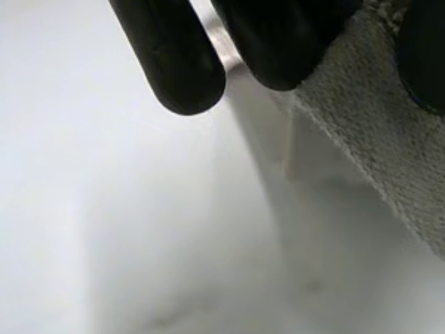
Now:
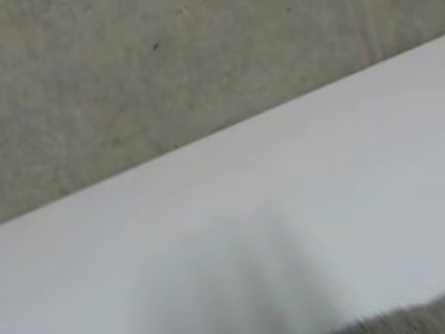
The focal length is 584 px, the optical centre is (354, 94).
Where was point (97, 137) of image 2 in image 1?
out of view
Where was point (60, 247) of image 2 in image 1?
out of view
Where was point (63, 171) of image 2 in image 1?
out of view
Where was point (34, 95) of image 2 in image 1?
out of view
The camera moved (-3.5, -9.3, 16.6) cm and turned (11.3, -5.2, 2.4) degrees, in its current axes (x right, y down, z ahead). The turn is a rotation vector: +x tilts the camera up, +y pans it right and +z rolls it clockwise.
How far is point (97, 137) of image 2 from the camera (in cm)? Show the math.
Match in image 1: out of view, so can't triangulate
Depth by eye: about 53.6 cm
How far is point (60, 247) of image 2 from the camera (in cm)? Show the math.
Match in image 1: out of view, so can't triangulate
Depth by eye: about 45.8 cm
